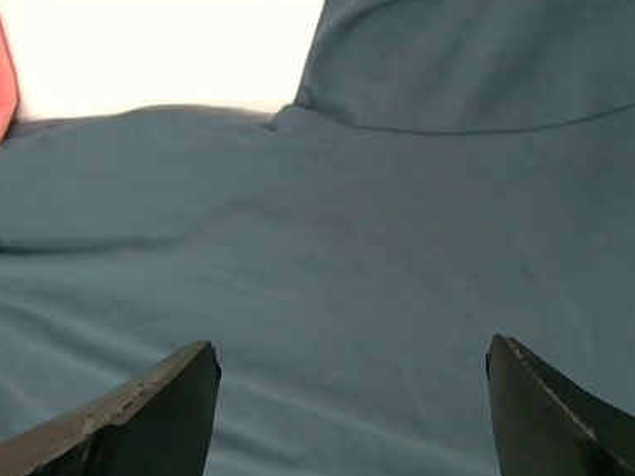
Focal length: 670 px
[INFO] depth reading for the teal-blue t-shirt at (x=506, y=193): 11.0 inches
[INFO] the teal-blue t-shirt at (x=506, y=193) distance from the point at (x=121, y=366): 11.0 inches
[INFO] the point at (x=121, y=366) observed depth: 17.1 inches
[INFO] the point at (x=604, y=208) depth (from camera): 10.2 inches
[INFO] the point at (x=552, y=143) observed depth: 10.3 inches
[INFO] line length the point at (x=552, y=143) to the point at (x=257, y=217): 6.1 inches
